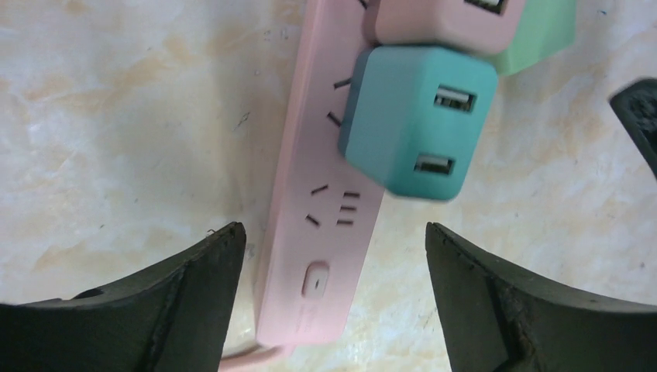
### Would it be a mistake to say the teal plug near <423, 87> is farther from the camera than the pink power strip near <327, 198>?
yes

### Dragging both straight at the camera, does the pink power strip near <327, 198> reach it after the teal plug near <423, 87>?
yes

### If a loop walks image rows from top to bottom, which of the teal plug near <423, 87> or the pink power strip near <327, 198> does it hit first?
the teal plug

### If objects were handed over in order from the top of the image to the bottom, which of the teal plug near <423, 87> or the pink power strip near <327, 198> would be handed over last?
the pink power strip

